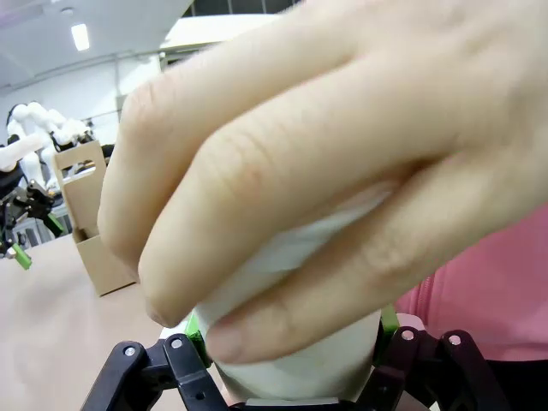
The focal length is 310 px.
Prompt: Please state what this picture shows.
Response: The picture shows a close view of a person's hand holding a white object at a robotic gripper, in a room with other robotic equipment in the background.

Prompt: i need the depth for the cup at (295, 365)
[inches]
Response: The depth of the cup at (295, 365) is 3 in.

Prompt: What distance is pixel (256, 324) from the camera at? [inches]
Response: In camera coordinates, pixel (256, 324) has a depth of 3 in.

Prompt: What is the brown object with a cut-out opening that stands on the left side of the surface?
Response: It appears to be a cardboard carrier with a handle.

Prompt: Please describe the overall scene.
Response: A human hand reaches across the view and grasps a smooth, white object positioned between the black and green jaws of a gripper. A pale surface with a brown cardboard item lies to the left, with white and black robotic arms behind it. Part of a pink garment is visible on the right, and a ceiling light shines above.

